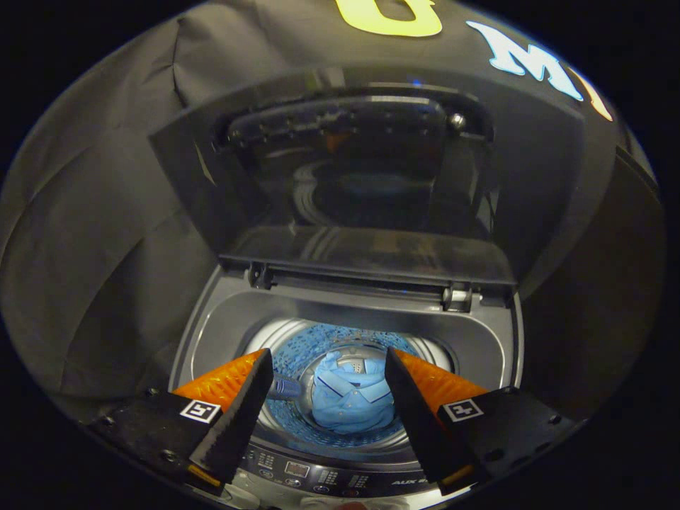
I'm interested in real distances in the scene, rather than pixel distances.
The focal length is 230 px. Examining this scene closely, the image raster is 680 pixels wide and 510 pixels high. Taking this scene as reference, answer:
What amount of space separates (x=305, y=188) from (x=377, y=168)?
2.23 inches

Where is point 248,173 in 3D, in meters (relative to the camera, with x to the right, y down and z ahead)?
(-0.071, -0.075, 0.162)

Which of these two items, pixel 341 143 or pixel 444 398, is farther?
pixel 341 143

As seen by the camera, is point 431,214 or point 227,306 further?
point 227,306

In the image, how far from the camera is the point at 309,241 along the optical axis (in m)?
0.218

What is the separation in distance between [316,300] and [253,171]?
0.160 m

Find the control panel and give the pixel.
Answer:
[313,473]

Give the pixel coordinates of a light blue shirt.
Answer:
(350, 398)

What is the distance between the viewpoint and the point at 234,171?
6.38 inches

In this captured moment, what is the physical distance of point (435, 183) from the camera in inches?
5.66

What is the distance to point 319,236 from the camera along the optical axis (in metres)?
0.210

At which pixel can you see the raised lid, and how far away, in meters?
(363, 184), 0.158 meters

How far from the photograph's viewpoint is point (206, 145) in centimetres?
14.2

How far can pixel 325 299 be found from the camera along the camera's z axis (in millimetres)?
241

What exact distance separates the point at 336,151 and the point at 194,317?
0.244m

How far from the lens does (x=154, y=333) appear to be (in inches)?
19.89

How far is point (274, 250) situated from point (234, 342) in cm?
16.3

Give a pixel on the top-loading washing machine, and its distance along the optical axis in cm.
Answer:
(497,340), 16.0 cm

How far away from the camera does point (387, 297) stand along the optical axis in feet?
0.747

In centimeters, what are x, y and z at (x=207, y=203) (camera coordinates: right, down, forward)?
(-12.8, -5.9, 19.3)

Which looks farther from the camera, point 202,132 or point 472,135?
point 202,132
